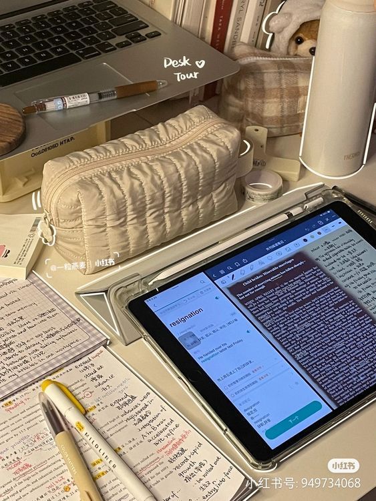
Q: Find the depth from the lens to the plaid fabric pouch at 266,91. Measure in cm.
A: Somewhere near 117cm.
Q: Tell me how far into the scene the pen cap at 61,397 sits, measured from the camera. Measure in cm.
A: 92cm from the camera.
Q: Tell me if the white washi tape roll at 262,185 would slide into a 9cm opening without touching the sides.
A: Yes.
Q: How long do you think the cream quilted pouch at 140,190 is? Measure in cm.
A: About 20cm, I think.
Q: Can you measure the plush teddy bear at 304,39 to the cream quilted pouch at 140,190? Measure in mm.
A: Around 341mm, point to point.
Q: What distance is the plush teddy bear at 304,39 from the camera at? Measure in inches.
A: Its depth is about 48in.
